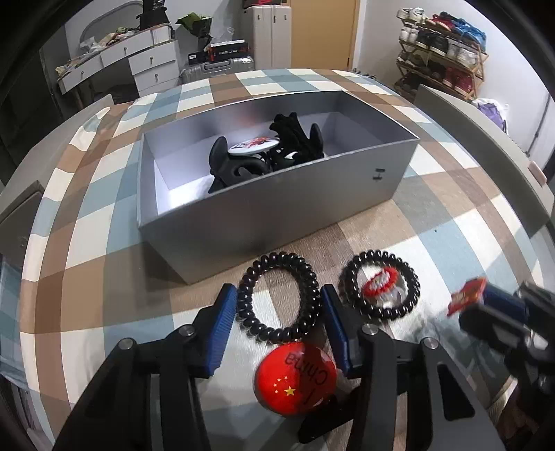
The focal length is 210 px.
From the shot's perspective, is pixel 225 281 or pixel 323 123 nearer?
pixel 225 281

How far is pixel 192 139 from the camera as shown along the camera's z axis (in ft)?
0.480

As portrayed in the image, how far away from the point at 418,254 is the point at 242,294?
13.3cm

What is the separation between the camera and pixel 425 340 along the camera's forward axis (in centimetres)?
6.4

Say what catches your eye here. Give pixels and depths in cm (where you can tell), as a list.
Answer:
- tablecloth [450, 243]: 14.7 cm
- round red badge [294, 378]: 9.1 cm
- black coil band [250, 312]
- checked cloth [104, 278]: 12.7 cm
- silver box [278, 208]: 10.9 cm

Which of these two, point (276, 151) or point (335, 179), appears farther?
point (276, 151)

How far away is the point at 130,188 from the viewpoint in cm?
18.1

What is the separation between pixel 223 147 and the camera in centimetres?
14.4

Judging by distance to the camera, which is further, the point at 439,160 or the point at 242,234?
the point at 439,160

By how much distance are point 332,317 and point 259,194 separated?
0.065 meters

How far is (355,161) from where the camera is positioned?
4.21 inches

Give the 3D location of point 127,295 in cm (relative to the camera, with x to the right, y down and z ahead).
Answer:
(-10.8, 4.2, 12.2)

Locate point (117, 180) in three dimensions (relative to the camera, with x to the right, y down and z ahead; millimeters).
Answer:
(-187, -66, 190)

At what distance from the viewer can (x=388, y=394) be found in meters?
0.044

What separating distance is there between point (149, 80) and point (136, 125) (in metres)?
1.362

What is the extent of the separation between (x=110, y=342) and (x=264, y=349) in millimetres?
110

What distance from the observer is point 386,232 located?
0.498 ft

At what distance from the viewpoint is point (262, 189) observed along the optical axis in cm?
9.4
